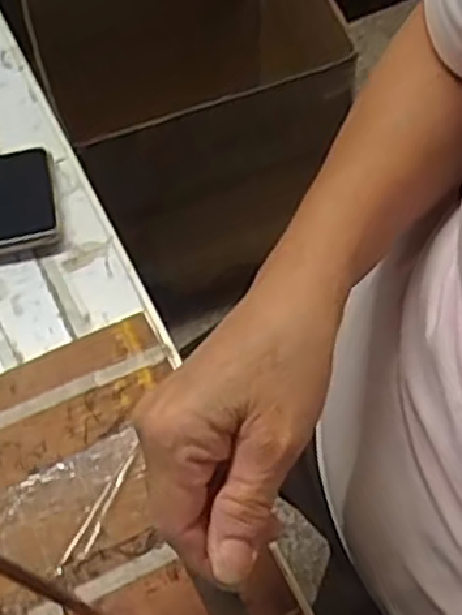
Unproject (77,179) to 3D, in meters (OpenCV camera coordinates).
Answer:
(-0.103, -0.086, 0.540)

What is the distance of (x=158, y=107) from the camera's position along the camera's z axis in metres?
1.287

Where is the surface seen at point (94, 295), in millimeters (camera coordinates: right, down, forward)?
(-85, -8, 500)

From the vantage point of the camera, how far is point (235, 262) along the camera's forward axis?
1.279m

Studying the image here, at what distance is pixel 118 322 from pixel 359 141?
0.605 ft

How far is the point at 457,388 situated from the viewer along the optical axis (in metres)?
0.347

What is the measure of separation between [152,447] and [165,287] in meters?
0.979

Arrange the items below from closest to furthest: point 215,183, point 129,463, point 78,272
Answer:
point 129,463 < point 78,272 < point 215,183

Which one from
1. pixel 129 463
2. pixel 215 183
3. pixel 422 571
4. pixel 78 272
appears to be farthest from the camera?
pixel 215 183

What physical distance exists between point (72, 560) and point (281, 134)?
765 mm

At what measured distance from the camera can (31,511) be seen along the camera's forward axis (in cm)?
42.4

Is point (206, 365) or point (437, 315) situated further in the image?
point (437, 315)

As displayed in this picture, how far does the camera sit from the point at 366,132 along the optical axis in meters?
0.365

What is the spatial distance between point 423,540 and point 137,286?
0.738 feet

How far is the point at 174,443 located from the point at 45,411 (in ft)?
0.608

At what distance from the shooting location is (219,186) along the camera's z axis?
1.119 metres

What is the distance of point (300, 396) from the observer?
29.4cm

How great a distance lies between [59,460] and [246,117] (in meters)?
0.669

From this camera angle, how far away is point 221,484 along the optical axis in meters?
0.297

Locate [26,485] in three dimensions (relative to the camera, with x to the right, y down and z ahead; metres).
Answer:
(-0.110, 0.096, 0.429)

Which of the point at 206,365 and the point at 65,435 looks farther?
the point at 65,435

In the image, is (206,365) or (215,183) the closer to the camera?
(206,365)

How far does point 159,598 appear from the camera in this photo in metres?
0.404
